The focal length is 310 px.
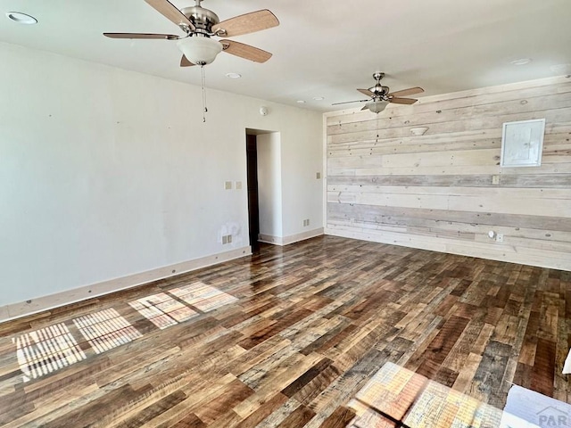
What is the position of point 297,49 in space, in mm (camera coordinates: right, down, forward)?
(117, -1600, 3016)

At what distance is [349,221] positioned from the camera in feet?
20.8

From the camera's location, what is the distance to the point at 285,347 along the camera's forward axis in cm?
247

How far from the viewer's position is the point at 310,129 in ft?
20.3

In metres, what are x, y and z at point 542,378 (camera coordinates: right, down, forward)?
(1.70, 1.09, 2.06)

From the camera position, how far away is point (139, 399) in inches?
76.0

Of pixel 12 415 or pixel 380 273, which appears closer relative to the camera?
pixel 12 415

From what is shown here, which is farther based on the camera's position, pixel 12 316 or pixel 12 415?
pixel 12 316

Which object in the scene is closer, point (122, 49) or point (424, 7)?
point (424, 7)

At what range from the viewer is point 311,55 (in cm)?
319

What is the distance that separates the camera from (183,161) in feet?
13.8

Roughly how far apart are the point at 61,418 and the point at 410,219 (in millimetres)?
5230

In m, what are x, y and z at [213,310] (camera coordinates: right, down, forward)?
(-0.73, 0.98, 3.14)

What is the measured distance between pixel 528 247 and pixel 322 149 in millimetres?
3885

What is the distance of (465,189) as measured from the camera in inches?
192

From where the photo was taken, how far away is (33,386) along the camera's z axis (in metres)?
2.08

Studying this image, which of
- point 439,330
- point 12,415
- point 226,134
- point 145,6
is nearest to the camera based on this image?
point 12,415

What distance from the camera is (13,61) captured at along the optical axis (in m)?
2.88

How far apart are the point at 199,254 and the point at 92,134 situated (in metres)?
2.03

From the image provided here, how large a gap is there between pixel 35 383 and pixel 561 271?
5.78 m

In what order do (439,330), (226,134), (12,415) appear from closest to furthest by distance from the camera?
(12,415)
(439,330)
(226,134)

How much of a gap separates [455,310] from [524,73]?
3145 mm

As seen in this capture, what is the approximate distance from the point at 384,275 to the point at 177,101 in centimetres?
357
